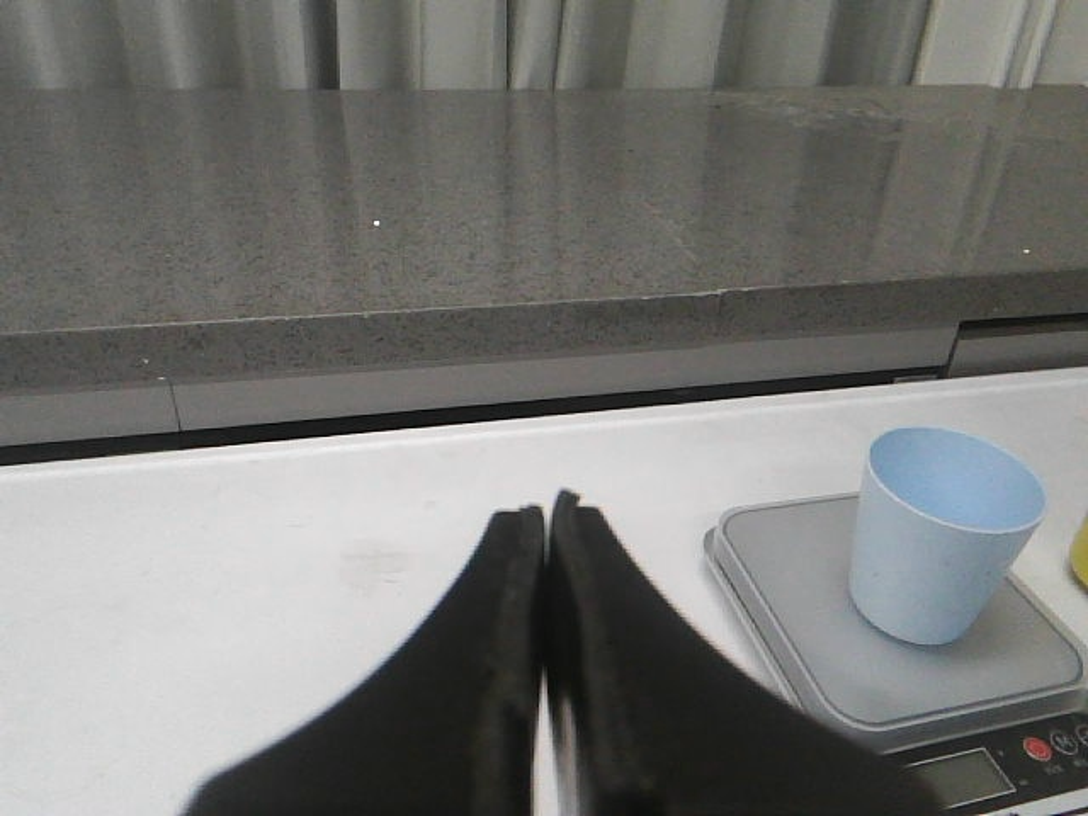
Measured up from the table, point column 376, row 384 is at 36 mm.
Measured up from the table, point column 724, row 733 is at 290 mm.
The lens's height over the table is 349 mm.
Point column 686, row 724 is 290 mm above the table.
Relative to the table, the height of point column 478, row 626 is 281 mm.
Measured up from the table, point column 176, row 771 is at 0 mm.
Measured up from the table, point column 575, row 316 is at 85 mm.
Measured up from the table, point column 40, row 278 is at 96 mm.
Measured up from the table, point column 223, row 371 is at 60 mm.
